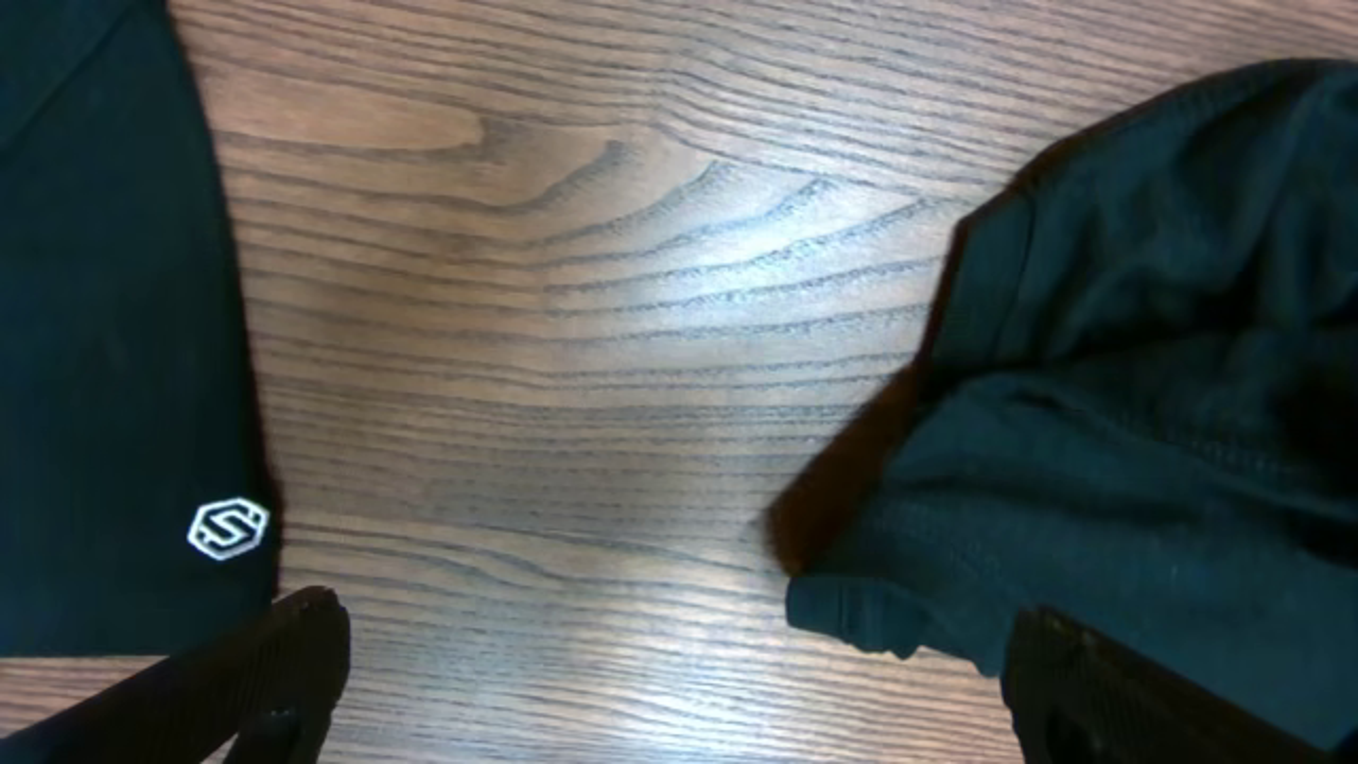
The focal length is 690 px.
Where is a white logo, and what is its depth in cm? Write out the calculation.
Location: (228, 529)
Edges: (216, 558), (240, 499)
Size in pixels = sqrt((240 - 216)^2 + (558 - 499)^2) = 64 px
True size ≈ 1.8 cm
Distance from the camera = focal length * true size / size in pixels = 690 * 1.8 / 64 = 19.4 cm
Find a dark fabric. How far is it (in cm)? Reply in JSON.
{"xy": [1115, 487], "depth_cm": 21.5}
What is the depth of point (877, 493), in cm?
19.8
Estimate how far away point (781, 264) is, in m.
0.210
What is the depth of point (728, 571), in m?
0.225
